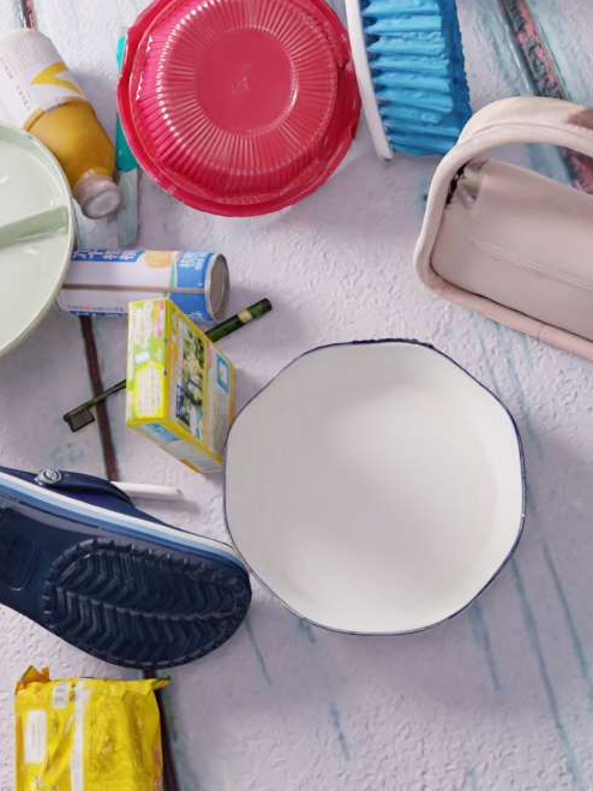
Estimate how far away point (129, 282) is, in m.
0.835
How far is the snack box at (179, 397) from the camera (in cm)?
77.2
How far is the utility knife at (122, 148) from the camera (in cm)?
93.7
